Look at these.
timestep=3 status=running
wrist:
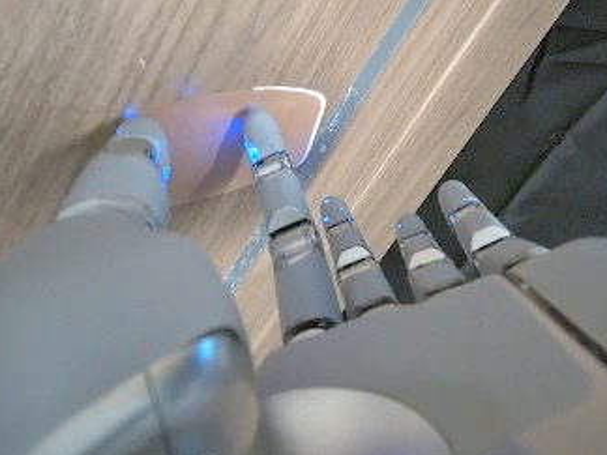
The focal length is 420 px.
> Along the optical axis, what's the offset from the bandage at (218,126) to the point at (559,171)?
~26.3 cm.
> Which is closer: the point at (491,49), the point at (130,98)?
The point at (130,98).
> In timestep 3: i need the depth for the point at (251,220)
~22.8 cm.
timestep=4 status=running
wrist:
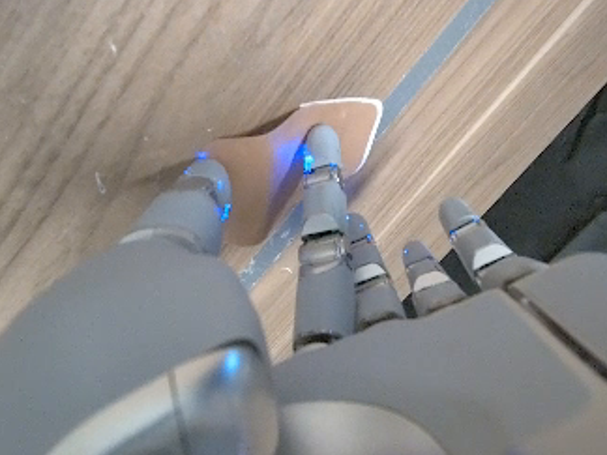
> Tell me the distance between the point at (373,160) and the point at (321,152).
~5.1 cm.
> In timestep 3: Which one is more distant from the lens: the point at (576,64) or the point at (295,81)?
The point at (576,64).
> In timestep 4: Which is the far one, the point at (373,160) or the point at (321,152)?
The point at (373,160).
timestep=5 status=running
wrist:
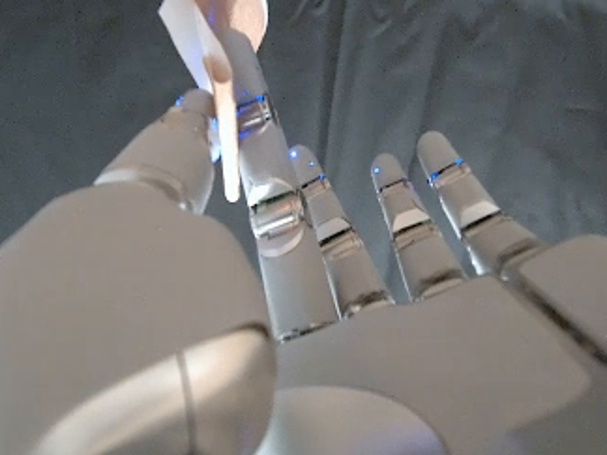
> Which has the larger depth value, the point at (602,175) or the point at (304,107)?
The point at (304,107).
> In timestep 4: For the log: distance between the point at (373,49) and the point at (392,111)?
~3.4 cm.
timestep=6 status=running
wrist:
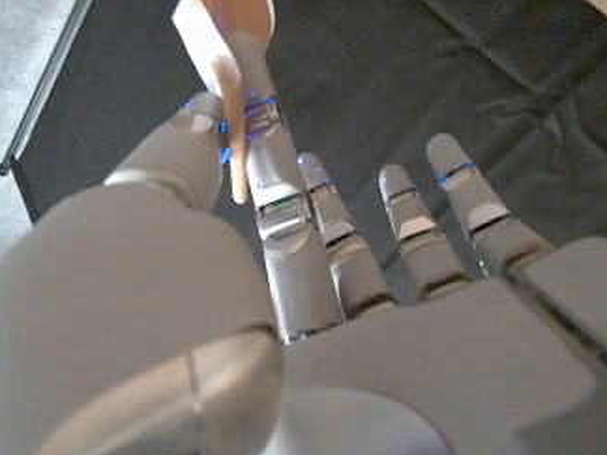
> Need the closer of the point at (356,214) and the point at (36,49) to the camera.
The point at (356,214).
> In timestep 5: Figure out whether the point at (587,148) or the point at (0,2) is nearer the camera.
The point at (587,148).
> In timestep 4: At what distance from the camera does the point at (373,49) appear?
~14.6 cm.
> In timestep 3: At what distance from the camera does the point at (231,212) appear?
~20.9 cm.
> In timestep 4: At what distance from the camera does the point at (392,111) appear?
~17.4 cm.
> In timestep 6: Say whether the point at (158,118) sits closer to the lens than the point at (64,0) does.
Yes.
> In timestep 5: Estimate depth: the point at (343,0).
~44.3 cm.
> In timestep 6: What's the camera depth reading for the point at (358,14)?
~52.2 cm.
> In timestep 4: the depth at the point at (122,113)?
~10.9 cm.
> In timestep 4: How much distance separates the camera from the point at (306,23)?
~12.3 cm.
